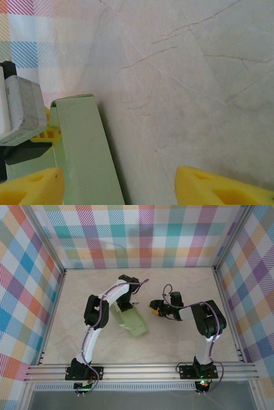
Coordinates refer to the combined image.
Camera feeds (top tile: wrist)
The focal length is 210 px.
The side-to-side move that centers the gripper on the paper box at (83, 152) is 30 millimetres to the left.
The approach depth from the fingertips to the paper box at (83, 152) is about 75 millimetres.
